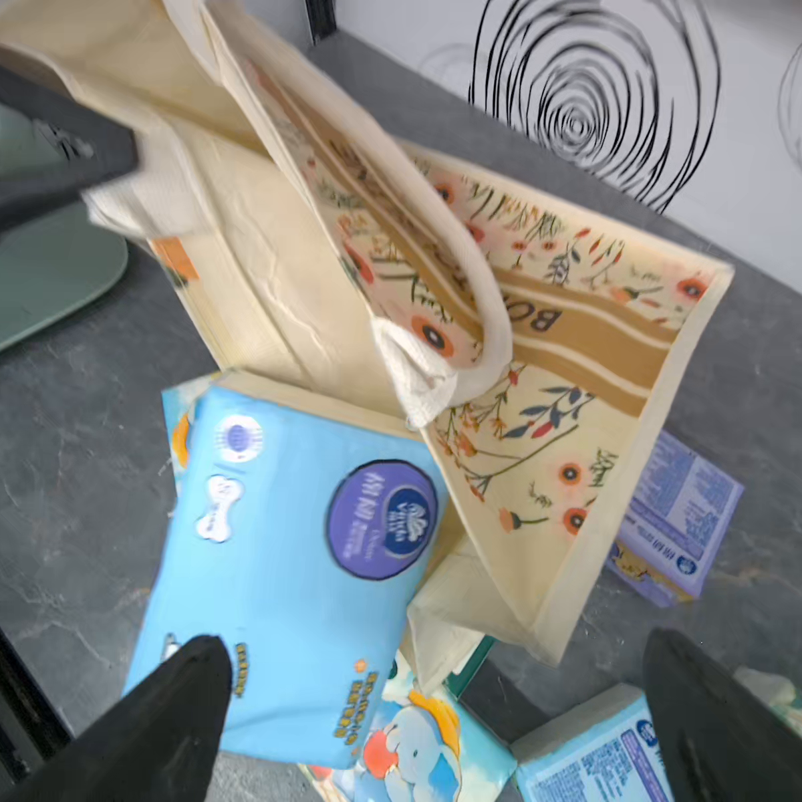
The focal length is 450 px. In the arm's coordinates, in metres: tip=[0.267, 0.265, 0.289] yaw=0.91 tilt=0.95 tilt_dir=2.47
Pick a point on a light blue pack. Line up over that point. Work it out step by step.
Light blue pack: at (313, 499)
Where the gripper would land: (429, 655)
Error right in the image ≈ -0.047 m
Error up in the image ≈ 0.049 m
Image right, in the arm's axes = (cos(yaw), sin(yaw)) = (cos(0.91), sin(0.91)) = (0.614, 0.790)
Image up, in the arm's axes = (-sin(yaw), cos(yaw)) = (-0.790, 0.614)
Move = error right · image right + error up · image up = -0.047 · (0.614, 0.790) + 0.049 · (-0.790, 0.614) = (-0.068, -0.007) m
New position = tip + move = (0.267, 0.265) + (-0.068, -0.007) = (0.199, 0.258) m
Length of the move = √((-0.068)² + (-0.007)²) = 0.068 m
Already lined up (within 0.02 m)? 0.068 ≥ 0.02, so no
